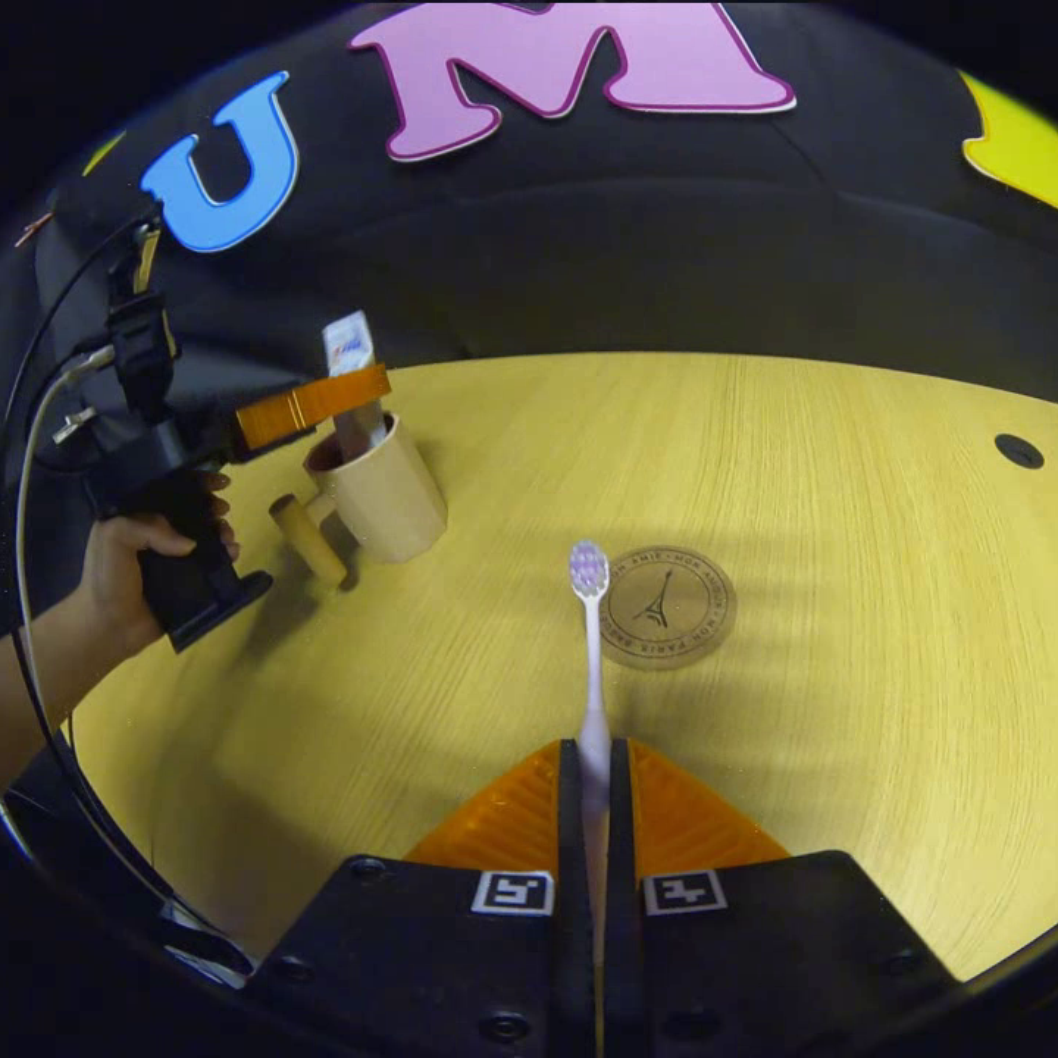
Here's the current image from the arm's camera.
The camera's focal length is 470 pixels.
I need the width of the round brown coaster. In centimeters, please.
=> 7.7 centimeters
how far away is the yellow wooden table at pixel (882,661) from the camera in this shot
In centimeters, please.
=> 20.9 centimeters
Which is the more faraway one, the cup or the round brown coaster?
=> the cup
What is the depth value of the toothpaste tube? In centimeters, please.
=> 27.2 centimeters
